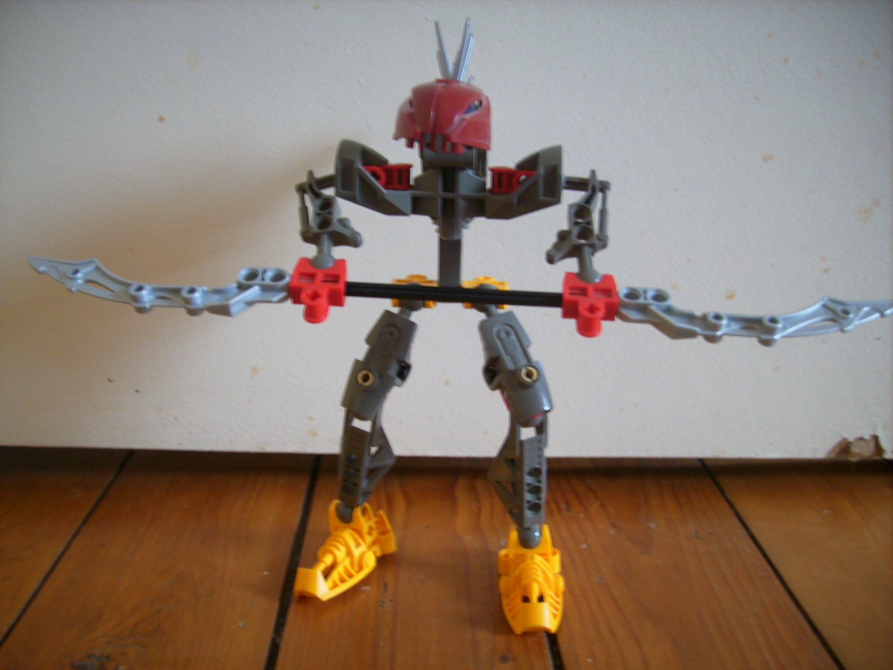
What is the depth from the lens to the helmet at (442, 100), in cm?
26.6
